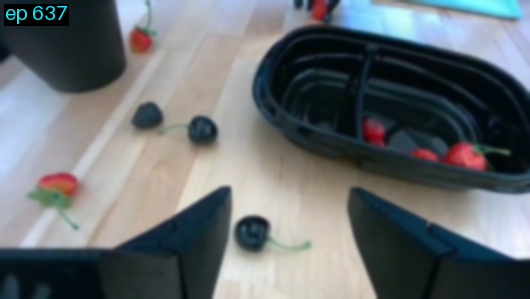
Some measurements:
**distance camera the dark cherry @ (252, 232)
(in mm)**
Approx. 180 millimetres.

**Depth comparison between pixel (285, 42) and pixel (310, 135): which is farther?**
Pixel (285, 42).

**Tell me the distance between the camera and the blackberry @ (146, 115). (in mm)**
Approx. 238 millimetres.

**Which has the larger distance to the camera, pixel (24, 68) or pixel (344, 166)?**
Pixel (24, 68).

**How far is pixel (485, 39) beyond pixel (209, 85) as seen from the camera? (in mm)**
Approx. 98 millimetres.

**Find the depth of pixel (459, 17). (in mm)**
Approx. 416 millimetres.

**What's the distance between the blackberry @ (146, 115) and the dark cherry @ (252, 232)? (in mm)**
Approx. 143 millimetres.

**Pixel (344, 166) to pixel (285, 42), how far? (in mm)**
Approx. 132 millimetres.

